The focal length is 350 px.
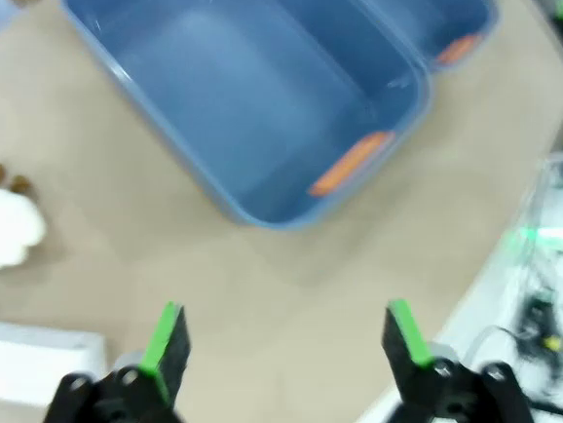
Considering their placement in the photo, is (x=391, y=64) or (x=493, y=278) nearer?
(x=391, y=64)

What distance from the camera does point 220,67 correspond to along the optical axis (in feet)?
1.129

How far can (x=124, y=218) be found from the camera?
12.02 inches

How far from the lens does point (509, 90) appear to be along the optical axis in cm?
48.5

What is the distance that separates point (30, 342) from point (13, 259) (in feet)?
0.237

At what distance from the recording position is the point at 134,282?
30.0 cm

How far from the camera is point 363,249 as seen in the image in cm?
37.1

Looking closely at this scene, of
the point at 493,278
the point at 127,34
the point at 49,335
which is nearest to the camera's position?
the point at 49,335

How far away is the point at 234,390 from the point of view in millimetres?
312

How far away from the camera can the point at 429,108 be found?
42.2cm

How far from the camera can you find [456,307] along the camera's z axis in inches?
15.45

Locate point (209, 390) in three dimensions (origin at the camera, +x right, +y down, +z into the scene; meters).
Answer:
(-0.069, 0.172, 0.305)

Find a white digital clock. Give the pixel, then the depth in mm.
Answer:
[18, 365], 202 mm

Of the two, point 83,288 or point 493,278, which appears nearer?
point 83,288

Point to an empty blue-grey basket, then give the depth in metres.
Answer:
(243,101), 0.346 metres

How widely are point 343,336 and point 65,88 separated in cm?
39.4

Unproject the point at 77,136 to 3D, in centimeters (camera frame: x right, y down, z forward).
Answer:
(-20.1, -7.5, 30.2)

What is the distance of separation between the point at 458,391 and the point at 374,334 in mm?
294

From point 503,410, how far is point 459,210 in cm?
38.9
